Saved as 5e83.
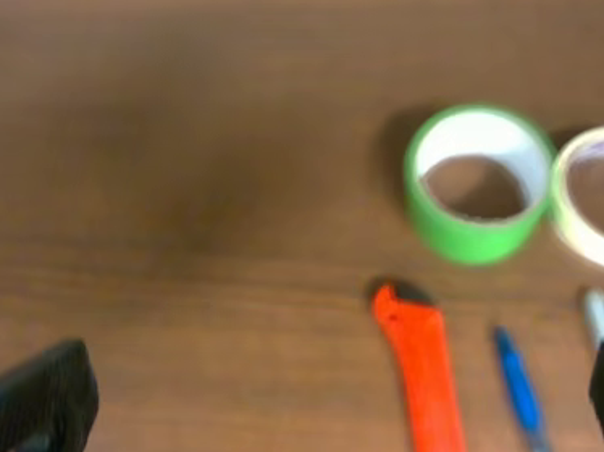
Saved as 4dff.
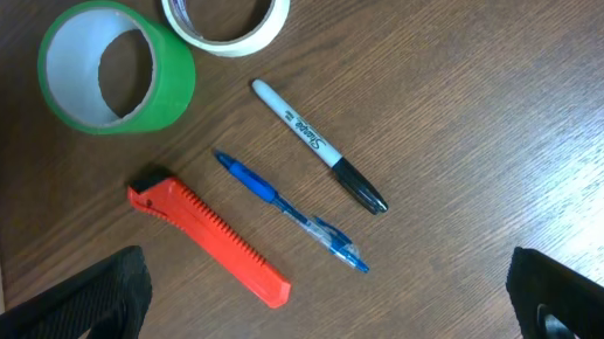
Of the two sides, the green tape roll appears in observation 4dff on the left.
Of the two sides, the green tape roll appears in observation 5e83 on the right.
